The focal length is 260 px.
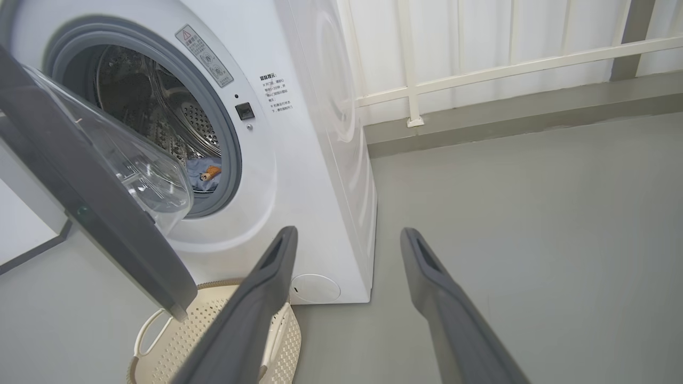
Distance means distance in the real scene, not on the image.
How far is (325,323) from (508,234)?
46.7 cm

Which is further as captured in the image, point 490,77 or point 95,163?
point 490,77

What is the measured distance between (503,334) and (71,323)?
1154 mm

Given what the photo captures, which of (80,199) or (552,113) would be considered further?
(552,113)

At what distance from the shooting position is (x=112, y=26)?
0.31 m

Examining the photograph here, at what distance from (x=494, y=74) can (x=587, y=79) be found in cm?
41.4

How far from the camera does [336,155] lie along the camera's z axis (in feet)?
1.40

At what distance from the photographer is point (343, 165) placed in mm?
459

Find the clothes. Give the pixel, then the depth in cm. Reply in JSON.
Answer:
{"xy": [205, 174], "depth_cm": 51.9}

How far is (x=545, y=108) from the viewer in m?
0.96

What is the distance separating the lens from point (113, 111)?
1.606 feet

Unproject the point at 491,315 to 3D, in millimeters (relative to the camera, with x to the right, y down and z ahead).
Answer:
(274, 226, 465)

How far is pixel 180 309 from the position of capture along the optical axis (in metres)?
0.25

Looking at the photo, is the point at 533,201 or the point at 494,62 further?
the point at 494,62

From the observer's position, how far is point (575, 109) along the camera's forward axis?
91.2 cm

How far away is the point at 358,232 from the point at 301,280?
0.15 m

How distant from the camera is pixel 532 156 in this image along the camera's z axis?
2.799ft

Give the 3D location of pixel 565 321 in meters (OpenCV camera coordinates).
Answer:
(0.376, 0.218, 0.420)
